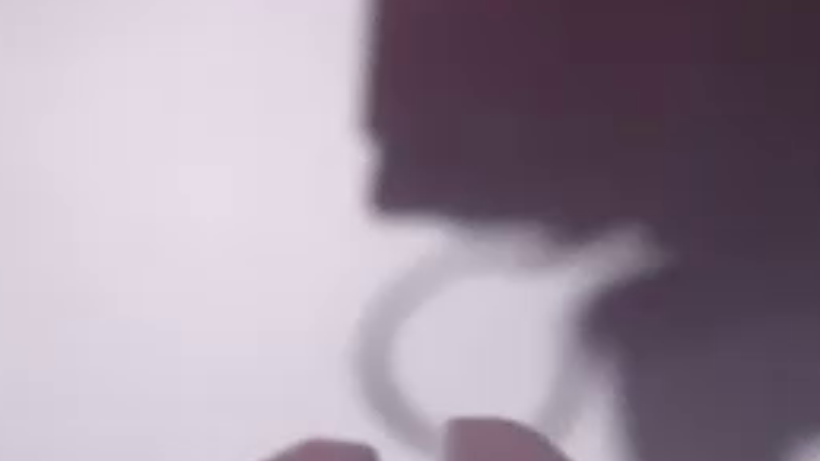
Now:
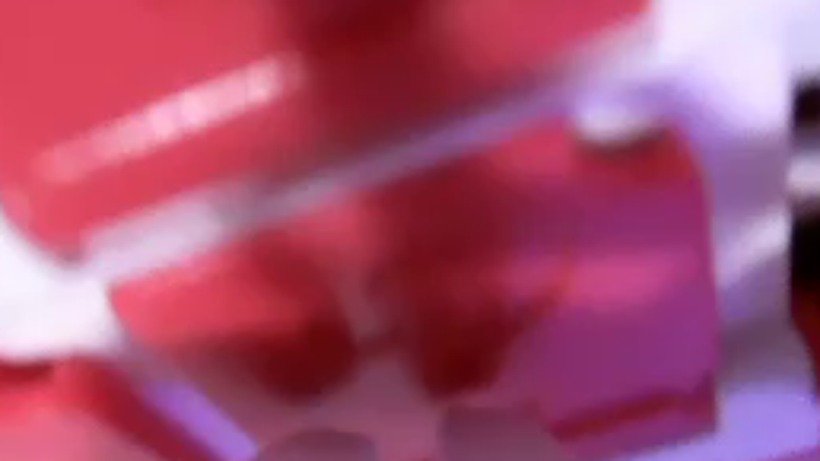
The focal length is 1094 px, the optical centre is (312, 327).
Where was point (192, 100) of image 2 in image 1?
out of view
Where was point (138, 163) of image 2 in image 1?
out of view
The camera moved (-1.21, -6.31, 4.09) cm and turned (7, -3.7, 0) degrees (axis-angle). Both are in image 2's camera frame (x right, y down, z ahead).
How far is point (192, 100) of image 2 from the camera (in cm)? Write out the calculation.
In image 1: out of view, so can't triangulate
Depth ≈ 4.0 cm
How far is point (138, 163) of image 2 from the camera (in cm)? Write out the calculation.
In image 1: out of view, so can't triangulate
Depth ≈ 4.2 cm
